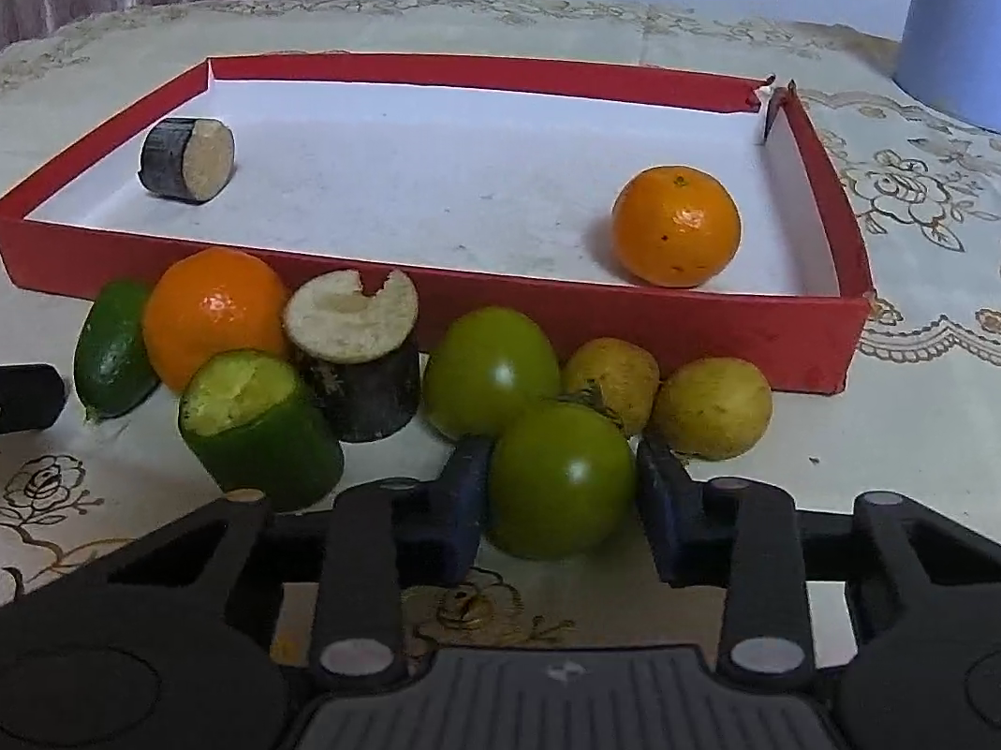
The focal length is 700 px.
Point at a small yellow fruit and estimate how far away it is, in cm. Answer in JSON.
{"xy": [618, 368], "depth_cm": 17.3}
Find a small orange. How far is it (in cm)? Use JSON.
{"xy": [675, 224], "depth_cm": 22.1}
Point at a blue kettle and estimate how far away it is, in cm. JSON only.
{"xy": [998, 29], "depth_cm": 39.9}
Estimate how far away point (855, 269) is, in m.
0.201
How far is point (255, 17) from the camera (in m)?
0.571
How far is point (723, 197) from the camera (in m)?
0.229
